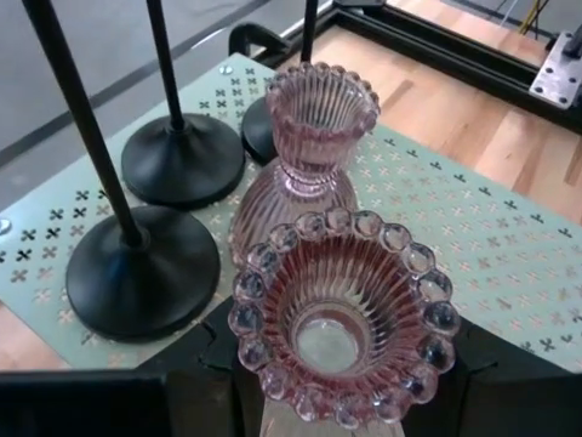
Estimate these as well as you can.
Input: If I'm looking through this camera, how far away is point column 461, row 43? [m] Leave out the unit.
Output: 0.532
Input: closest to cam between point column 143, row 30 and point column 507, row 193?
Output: point column 507, row 193
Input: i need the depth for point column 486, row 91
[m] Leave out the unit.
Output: 0.493
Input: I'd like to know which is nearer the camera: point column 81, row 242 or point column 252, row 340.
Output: point column 252, row 340
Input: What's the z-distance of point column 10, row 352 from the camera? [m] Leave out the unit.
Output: 0.285
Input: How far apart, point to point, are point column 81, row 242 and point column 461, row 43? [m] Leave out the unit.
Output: 0.542
